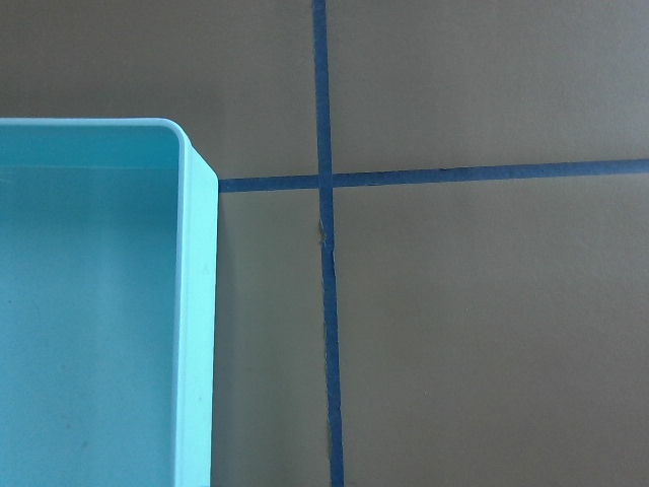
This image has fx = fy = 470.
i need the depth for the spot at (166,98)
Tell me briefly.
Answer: Depth: 0.366 m.
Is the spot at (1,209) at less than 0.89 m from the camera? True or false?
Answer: True.
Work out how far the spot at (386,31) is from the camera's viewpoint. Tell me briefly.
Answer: Looks like 0.363 m.
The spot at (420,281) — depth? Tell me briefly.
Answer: Depth: 0.357 m.
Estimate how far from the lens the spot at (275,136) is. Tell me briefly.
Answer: About 0.363 m from the camera.
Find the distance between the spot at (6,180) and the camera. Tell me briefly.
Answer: Roughly 0.363 m.
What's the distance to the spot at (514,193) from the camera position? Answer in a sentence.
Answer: The depth is 0.357 m.
